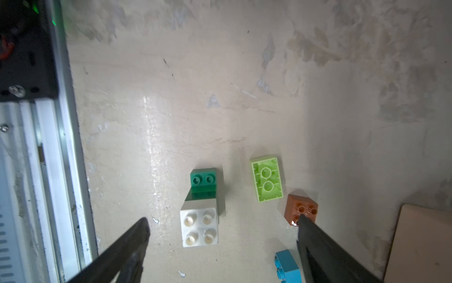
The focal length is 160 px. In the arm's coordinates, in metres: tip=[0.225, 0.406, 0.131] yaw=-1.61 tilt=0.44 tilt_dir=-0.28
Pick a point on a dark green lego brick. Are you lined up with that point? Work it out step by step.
Dark green lego brick: at (204, 181)
Spot straight below the gripper: (215, 181)
Offset right in the picture ≈ -0.014 m
Offset up in the picture ≈ 0.000 m
Picture right, in the arm's axes = (cos(yaw), sin(yaw)) = (cos(-1.61), sin(-1.61)) = (-0.039, -0.999)
Picture up, in the arm's axes = (-sin(yaw), cos(yaw)) = (0.999, -0.039)
Move = offset right * picture right + offset up * picture up = -0.014 * (-0.039, -0.999) + 0.000 * (0.999, -0.039) = (0.001, 0.014) m
Goal = tip + move = (0.225, 0.406) + (0.001, 0.014) = (0.226, 0.420) m
Distance to move = sqrt(0.001^2 + 0.014^2) = 0.014 m
Lined up (within 0.02 m)? 0.014 < 0.02, so yes
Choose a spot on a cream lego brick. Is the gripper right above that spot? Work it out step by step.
Cream lego brick: at (199, 226)
Spot straight below the gripper: (215, 181)
Offset right in the picture ≈ -0.017 m
Offset up in the picture ≈ -0.022 m
Picture right, in the arm's axes = (cos(yaw), sin(yaw)) = (cos(-1.61), sin(-1.61)) = (-0.039, -0.999)
Picture up, in the arm's axes = (-sin(yaw), cos(yaw)) = (0.999, -0.039)
Move = offset right * picture right + offset up * picture up = -0.017 * (-0.039, -0.999) + (-0.022) * (0.999, -0.039) = (-0.021, 0.018) m
Goal = tip + move = (0.225, 0.406) + (-0.021, 0.018) = (0.204, 0.424) m
Distance to move = sqrt((-0.021)^2 + 0.018^2) = 0.028 m
Lined up (within 0.02 m)? 0.028 >= 0.02, so no
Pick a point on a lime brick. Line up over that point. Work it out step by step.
Lime brick: at (267, 179)
Spot straight below the gripper: (215, 181)
Offset right in the picture ≈ 0.066 m
Offset up in the picture ≈ 0.002 m
Picture right, in the arm's axes = (cos(yaw), sin(yaw)) = (cos(-1.61), sin(-1.61)) = (-0.039, -0.999)
Picture up, in the arm's axes = (-sin(yaw), cos(yaw)) = (0.999, -0.039)
Move = offset right * picture right + offset up * picture up = 0.066 * (-0.039, -0.999) + 0.002 * (0.999, -0.039) = (-0.001, -0.066) m
Goal = tip + move = (0.225, 0.406) + (-0.001, -0.066) = (0.224, 0.340) m
Distance to move = sqrt((-0.001)^2 + (-0.066)^2) = 0.066 m
Lined up to begin with (within 0.02 m)? 0.066 >= 0.02, so no
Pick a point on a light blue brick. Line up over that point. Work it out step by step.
Light blue brick: at (286, 267)
Spot straight below the gripper: (215, 181)
Offset right in the picture ≈ 0.089 m
Offset up in the picture ≈ -0.101 m
Picture right, in the arm's axes = (cos(yaw), sin(yaw)) = (cos(-1.61), sin(-1.61)) = (-0.039, -0.999)
Picture up, in the arm's axes = (-sin(yaw), cos(yaw)) = (0.999, -0.039)
Move = offset right * picture right + offset up * picture up = 0.089 * (-0.039, -0.999) + (-0.101) * (0.999, -0.039) = (-0.104, -0.085) m
Goal = tip + move = (0.225, 0.406) + (-0.104, -0.085) = (0.121, 0.321) m
Distance to move = sqrt((-0.104)^2 + (-0.085)^2) = 0.134 m
Lined up to begin with (within 0.02 m)? 0.134 >= 0.02, so no
